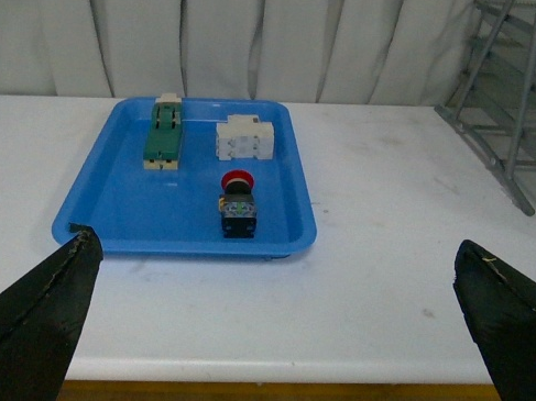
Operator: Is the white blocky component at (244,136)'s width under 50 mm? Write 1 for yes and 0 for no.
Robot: 0
